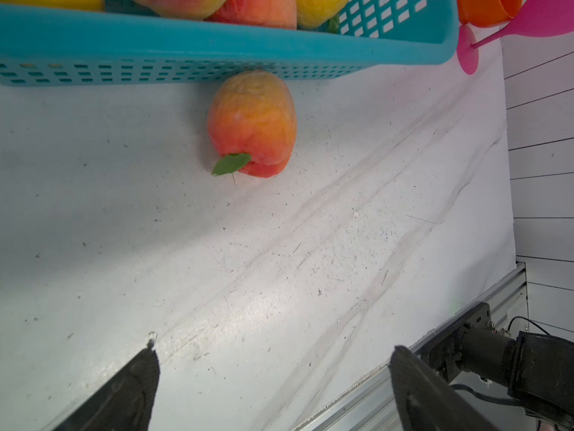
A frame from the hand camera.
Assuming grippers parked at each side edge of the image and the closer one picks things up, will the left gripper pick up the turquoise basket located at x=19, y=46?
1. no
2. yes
2
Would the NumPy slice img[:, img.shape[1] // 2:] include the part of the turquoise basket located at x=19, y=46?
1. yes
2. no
2
